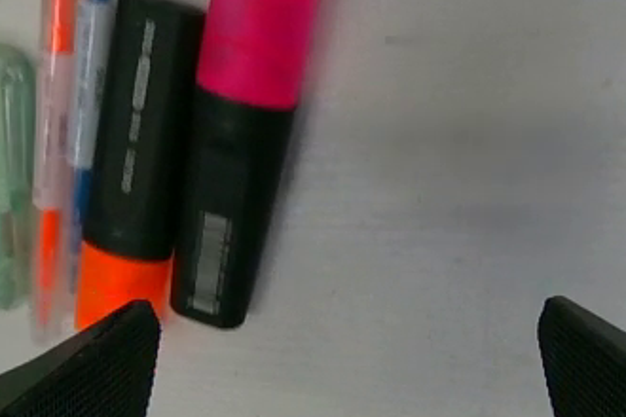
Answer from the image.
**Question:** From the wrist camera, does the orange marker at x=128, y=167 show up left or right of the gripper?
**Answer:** Left

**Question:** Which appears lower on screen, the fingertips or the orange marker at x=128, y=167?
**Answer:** The fingertips

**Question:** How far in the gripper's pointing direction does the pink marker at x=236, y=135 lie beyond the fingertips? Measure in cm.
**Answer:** 5.8 cm

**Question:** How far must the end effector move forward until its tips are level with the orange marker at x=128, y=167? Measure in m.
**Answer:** 0.059 m

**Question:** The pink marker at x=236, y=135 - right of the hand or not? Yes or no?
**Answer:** No

